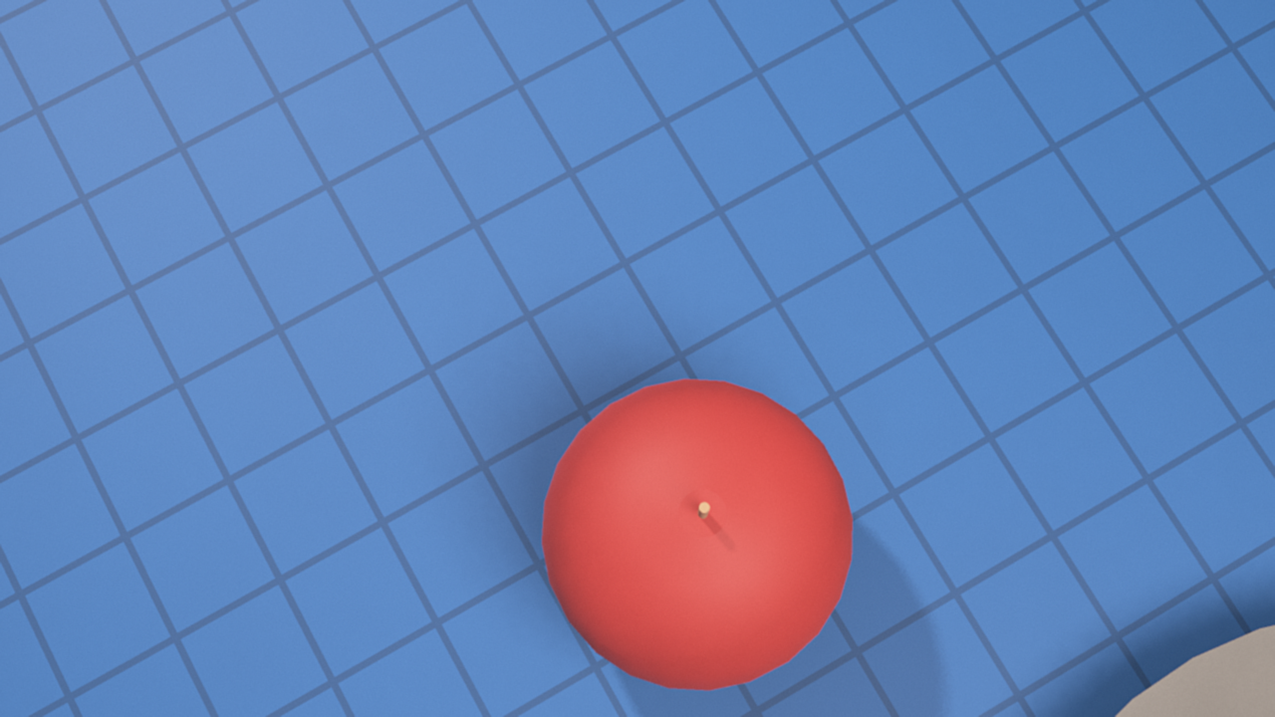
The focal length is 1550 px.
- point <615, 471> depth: 15.2 in
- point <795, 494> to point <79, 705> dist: 8.4 in
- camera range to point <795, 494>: 15.1 in
